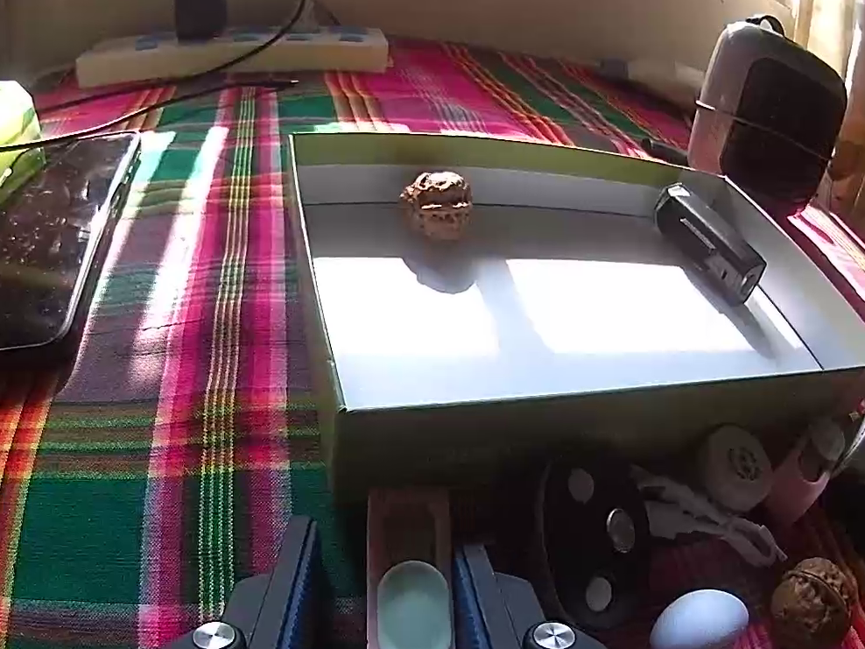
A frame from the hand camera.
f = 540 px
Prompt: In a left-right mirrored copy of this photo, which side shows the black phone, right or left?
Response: right

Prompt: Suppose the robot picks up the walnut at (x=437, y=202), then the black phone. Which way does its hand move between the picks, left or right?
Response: left

